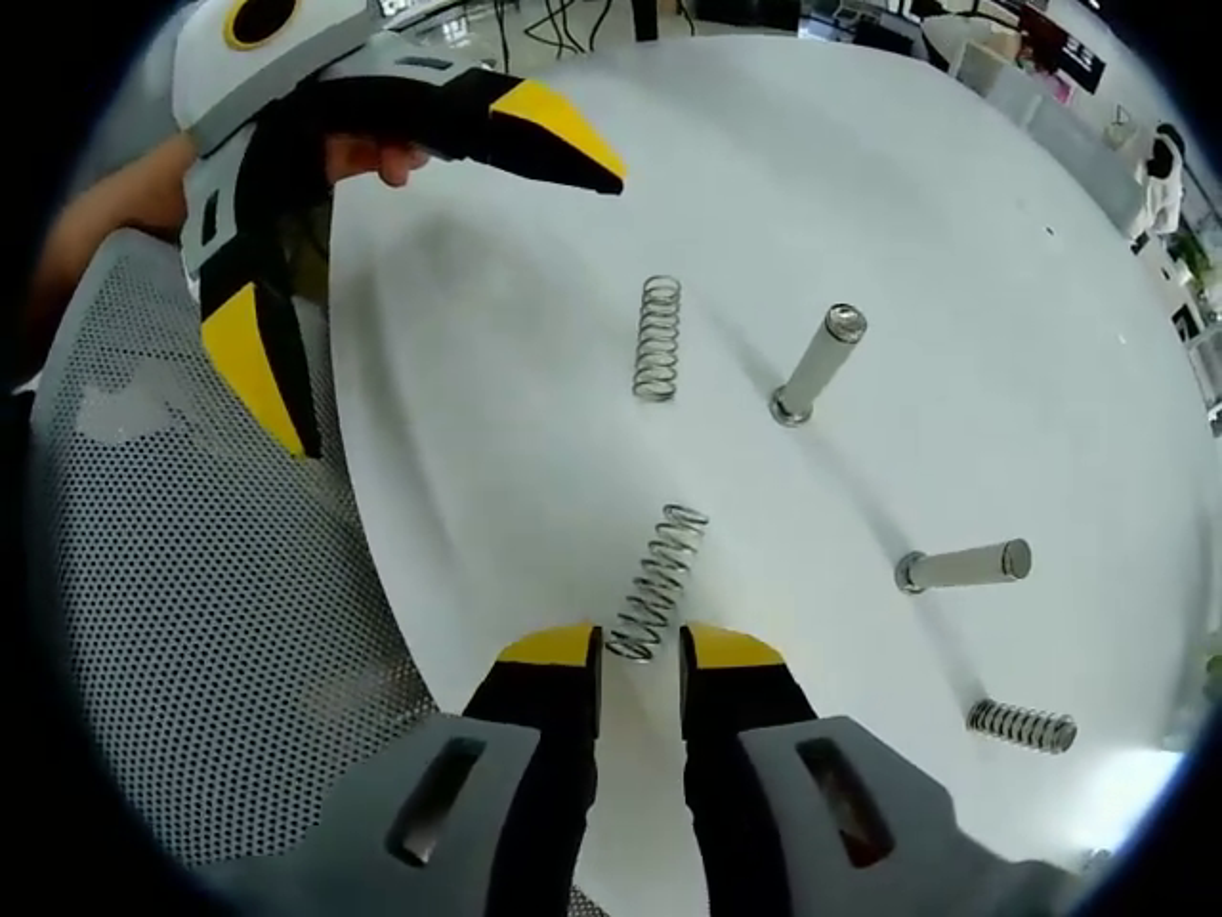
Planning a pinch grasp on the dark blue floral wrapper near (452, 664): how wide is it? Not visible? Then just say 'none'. none
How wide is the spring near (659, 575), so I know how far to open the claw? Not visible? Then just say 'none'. 1.7 centimeters
